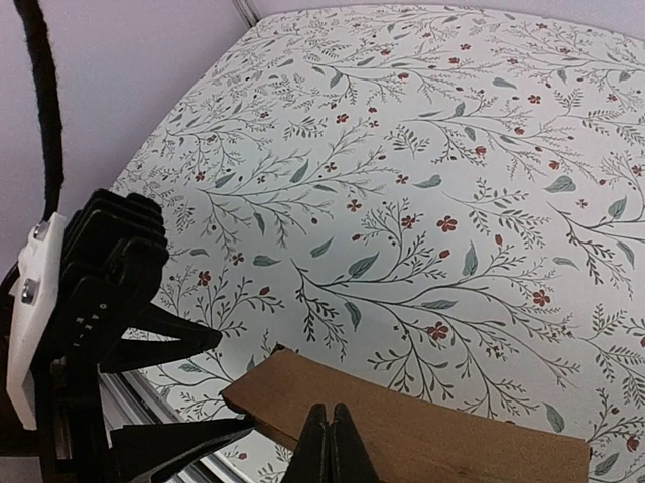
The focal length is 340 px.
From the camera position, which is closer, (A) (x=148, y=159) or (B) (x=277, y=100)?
(B) (x=277, y=100)

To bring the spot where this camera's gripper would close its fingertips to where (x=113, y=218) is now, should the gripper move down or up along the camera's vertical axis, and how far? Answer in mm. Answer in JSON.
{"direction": "up", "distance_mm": 58}

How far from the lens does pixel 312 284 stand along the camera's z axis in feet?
1.017

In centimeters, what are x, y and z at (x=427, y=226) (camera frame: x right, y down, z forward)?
(9.2, -1.1, 29.7)

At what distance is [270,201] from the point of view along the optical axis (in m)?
0.378

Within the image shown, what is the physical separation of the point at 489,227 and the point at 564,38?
0.354 metres

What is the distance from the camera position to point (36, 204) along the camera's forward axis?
466 millimetres

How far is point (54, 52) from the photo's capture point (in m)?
0.405

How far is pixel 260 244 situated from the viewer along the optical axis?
353 millimetres

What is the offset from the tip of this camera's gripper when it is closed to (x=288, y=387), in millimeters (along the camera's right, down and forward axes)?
(-19, 22, 69)

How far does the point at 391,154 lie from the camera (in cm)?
35.2

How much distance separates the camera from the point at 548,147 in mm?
288

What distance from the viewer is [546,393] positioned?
0.197 meters

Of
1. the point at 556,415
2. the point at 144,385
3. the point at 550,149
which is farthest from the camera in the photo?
the point at 144,385

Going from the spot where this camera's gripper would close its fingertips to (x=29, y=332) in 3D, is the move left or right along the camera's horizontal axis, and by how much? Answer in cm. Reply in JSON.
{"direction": "left", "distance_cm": 7.8}

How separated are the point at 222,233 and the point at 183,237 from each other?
0.062 m

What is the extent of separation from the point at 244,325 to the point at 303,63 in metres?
0.416

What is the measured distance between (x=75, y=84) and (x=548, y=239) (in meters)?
0.726

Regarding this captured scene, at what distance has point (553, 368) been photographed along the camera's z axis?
0.203 metres

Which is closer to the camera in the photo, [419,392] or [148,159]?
[419,392]

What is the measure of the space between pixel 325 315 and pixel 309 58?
16.65 inches

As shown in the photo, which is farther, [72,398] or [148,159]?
[148,159]

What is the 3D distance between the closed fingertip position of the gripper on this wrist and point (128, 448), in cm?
7.7

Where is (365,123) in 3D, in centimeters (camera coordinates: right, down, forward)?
(4.9, -13.7, 38.9)

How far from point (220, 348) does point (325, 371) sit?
0.570ft

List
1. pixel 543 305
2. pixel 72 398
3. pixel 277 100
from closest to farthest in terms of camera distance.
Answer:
pixel 72 398 < pixel 543 305 < pixel 277 100

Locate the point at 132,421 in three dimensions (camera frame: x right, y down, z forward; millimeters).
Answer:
(-210, 199, 301)
